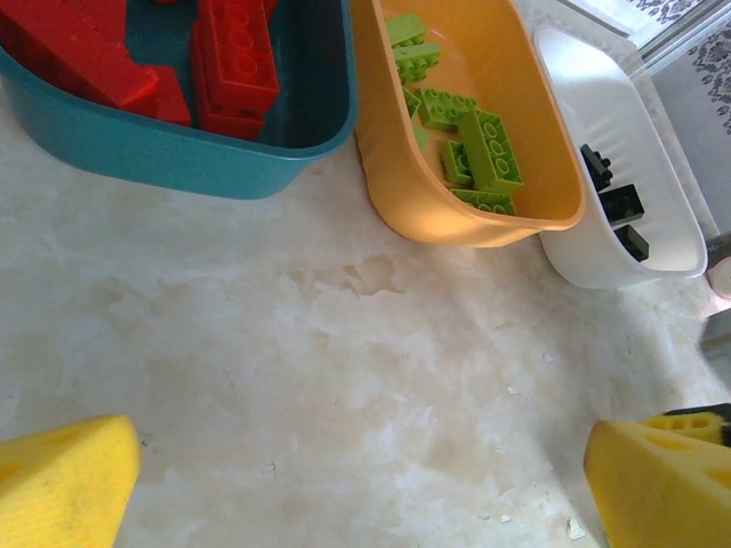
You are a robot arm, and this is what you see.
Measuring x from the photo's centre, increasing to the right, is the dark teal container at (173, 171)'s horizontal error positive or negative?
Answer: Negative
Which image direction, right or left, takes a centred tool away from the dark teal container at (173, 171)?
Answer: Right
